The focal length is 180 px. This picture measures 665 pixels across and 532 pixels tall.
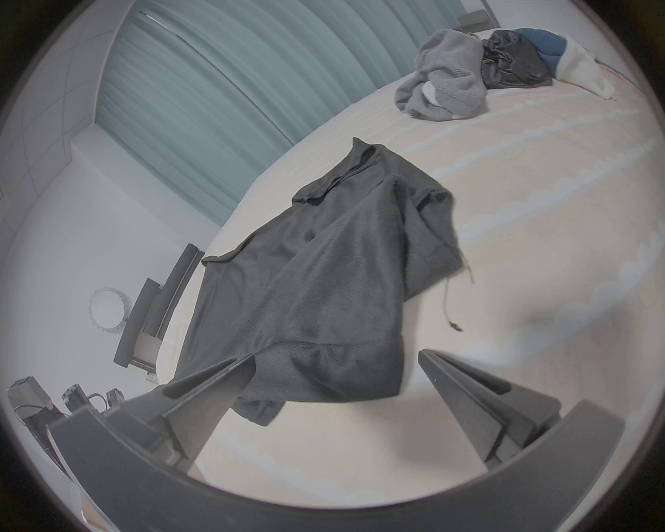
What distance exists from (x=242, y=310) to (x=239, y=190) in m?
1.96

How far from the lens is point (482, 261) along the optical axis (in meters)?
0.09

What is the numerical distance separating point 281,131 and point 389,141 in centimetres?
140.8

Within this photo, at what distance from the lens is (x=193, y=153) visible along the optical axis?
1.35 metres

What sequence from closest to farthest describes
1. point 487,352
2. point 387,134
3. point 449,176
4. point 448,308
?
point 487,352, point 448,308, point 449,176, point 387,134

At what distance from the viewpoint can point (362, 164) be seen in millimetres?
224

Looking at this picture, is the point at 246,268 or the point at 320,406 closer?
the point at 320,406

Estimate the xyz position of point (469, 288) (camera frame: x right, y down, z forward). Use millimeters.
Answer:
(77, 12, 85)

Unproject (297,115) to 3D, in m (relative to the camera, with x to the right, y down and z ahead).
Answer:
(-0.259, -1.136, 1.094)

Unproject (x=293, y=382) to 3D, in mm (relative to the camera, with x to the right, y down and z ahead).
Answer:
(-27, 80, 110)

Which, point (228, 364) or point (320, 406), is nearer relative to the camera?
point (228, 364)

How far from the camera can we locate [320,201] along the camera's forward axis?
0.24m

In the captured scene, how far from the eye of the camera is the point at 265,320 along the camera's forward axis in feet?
0.57

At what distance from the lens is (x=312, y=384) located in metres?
0.10

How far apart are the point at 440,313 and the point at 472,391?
4.9 cm

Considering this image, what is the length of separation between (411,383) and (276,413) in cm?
10.7

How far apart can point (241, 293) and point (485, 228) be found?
0.972 feet

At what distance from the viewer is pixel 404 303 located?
10.5 centimetres

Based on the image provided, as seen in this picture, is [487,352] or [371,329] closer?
[487,352]

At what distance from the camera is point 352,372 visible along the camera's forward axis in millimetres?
94

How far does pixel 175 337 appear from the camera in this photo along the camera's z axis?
0.43 metres

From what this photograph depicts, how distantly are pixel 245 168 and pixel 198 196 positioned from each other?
0.90 m

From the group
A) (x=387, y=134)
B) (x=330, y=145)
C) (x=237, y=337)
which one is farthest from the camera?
(x=330, y=145)
